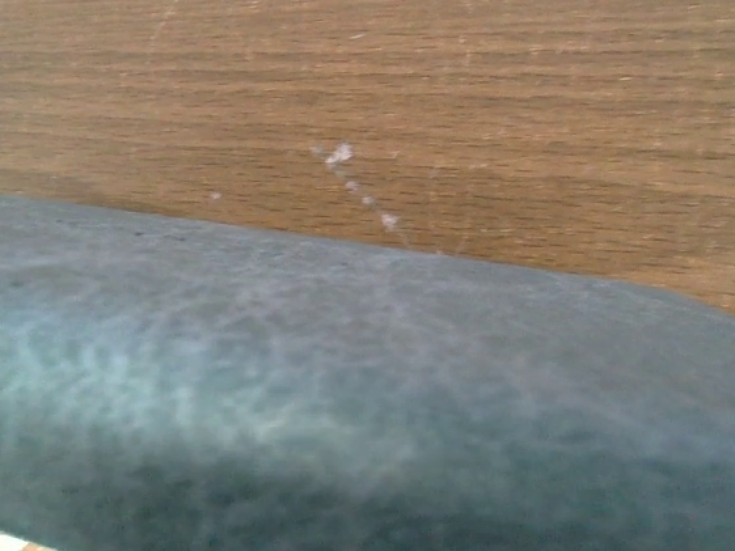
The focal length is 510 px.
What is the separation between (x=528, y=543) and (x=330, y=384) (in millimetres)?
12

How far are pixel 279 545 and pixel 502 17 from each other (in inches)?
4.06

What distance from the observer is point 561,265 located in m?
0.10

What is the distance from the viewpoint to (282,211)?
0.381 feet

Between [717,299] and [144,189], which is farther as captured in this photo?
[144,189]

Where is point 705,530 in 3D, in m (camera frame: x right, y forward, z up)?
(0.015, 0.023, -0.011)

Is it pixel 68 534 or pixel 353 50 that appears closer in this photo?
pixel 68 534

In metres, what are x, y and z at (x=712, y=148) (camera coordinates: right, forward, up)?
(0.063, 0.093, 0.023)

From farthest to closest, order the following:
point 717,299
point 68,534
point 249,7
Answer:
point 249,7 > point 717,299 > point 68,534

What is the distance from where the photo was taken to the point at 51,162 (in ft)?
0.43

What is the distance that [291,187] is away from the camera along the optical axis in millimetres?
115

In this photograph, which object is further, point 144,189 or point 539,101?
point 144,189

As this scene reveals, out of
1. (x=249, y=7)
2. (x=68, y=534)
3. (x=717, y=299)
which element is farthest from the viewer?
(x=249, y=7)

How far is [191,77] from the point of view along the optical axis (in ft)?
0.39

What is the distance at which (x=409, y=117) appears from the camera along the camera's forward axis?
107 mm

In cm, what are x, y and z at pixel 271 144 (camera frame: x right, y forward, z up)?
(-2.1, 11.6, 2.9)

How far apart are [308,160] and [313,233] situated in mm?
16

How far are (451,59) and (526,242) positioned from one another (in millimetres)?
40

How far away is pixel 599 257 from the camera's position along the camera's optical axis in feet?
0.33

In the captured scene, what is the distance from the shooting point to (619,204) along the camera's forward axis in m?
0.10

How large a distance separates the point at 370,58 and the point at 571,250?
0.06m

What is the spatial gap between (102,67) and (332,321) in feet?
0.41

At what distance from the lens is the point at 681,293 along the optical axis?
0.10 m
